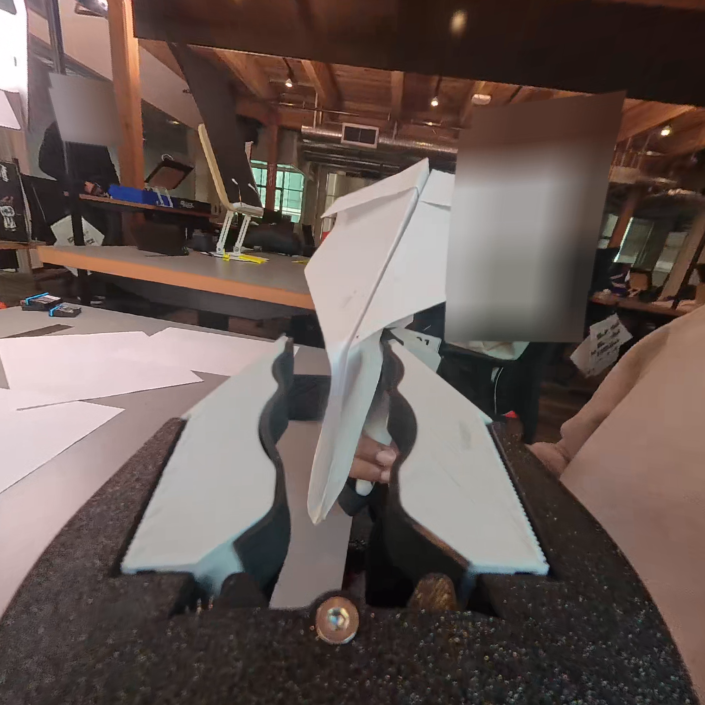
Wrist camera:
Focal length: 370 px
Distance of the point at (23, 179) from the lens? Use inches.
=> about 124.6in
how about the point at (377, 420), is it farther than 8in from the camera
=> yes
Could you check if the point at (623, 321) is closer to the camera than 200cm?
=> no
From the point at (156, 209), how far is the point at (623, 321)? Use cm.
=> about 388.1cm
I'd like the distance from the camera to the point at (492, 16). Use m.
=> about 3.455m
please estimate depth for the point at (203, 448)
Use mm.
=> about 83mm
